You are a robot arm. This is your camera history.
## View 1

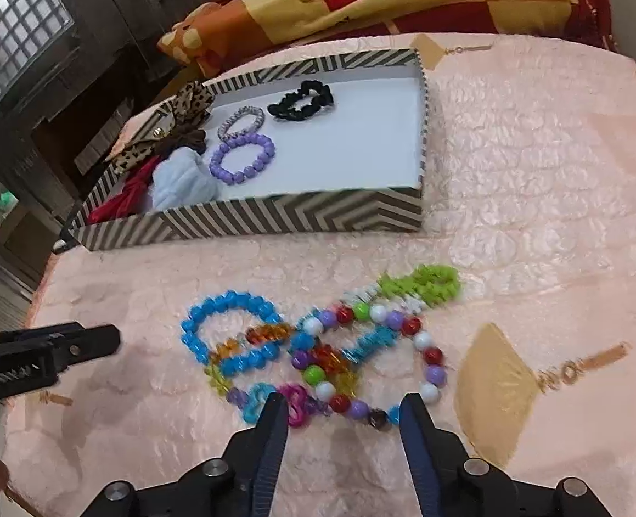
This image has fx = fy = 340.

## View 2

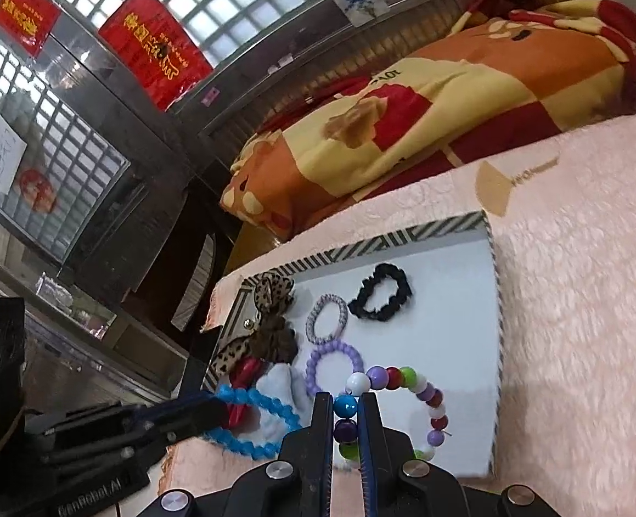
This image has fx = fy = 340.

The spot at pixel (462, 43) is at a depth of 39 centimeters.
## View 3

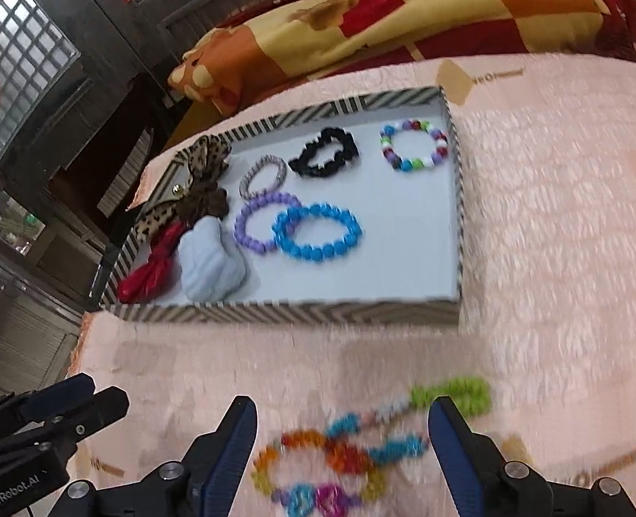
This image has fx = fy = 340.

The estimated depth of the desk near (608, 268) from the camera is 16 centimeters.
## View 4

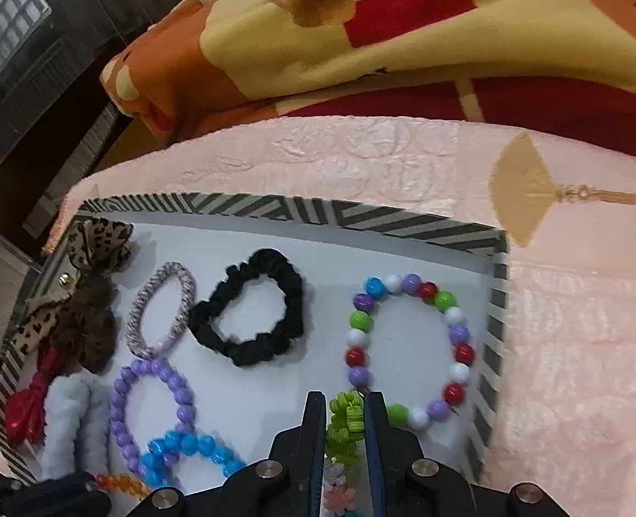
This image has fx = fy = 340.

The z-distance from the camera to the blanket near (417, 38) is 17 centimeters.
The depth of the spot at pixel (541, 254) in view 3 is 19 centimeters.
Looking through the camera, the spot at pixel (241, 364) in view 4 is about 16 centimeters away.
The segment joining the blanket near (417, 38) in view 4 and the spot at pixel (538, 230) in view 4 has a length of 14 centimeters.
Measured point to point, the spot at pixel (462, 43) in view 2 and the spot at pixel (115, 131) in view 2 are 76 centimeters apart.
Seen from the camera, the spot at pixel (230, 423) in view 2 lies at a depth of 32 centimeters.
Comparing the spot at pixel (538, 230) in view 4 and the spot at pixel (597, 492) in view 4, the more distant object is the spot at pixel (538, 230) in view 4.
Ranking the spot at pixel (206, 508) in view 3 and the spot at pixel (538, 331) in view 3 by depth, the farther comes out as the spot at pixel (538, 331) in view 3.
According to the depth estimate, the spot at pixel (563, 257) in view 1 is 16 centimeters from the camera.
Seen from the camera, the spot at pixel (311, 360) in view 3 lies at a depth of 21 centimeters.
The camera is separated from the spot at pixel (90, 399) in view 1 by 19 centimeters.
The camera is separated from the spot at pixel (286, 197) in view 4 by 17 centimeters.
